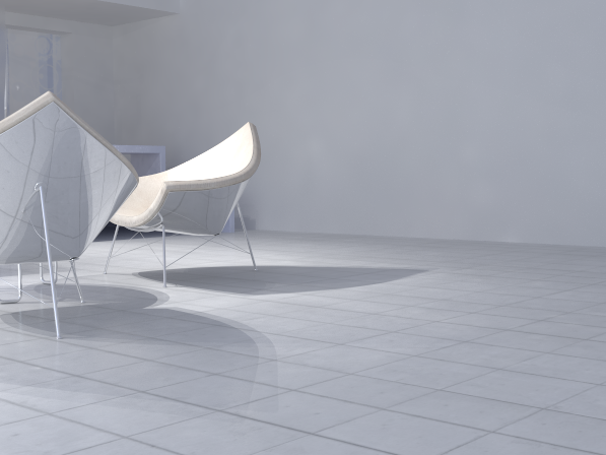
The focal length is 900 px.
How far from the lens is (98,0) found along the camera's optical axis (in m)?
7.68

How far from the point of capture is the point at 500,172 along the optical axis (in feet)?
21.2

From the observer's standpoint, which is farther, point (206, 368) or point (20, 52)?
point (20, 52)

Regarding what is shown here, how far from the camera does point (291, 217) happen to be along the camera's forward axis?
7.69 meters

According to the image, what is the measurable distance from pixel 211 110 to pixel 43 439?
6.72 meters

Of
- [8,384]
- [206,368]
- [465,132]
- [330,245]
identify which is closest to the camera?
[8,384]

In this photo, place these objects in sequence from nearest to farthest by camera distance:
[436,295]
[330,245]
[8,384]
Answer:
[8,384] → [436,295] → [330,245]

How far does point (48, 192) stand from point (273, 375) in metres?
1.06

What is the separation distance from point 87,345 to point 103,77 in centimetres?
678

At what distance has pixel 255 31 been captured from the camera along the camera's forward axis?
7.84 meters

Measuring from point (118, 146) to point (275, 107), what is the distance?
1.39 meters

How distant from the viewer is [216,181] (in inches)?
155

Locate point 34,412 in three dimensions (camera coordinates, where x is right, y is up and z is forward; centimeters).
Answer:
(-57, -39, 186)

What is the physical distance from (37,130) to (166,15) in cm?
610

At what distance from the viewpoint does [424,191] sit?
270 inches

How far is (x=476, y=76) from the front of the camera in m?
6.55

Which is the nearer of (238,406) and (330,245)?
(238,406)

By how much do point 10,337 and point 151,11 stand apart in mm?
6054

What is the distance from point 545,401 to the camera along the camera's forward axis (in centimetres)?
201

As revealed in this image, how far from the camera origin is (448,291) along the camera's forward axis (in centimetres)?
381

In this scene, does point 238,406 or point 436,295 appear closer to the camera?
point 238,406

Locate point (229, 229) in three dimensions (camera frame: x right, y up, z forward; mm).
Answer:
(-618, -13, 7577)

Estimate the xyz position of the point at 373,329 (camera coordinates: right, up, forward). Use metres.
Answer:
(0.22, -0.33, 2.90)
